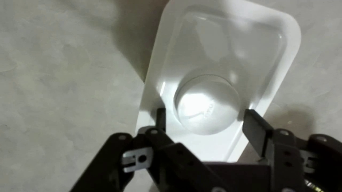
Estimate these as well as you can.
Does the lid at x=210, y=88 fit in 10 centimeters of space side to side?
Yes.

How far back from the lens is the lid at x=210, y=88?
Approximately 153 millimeters.

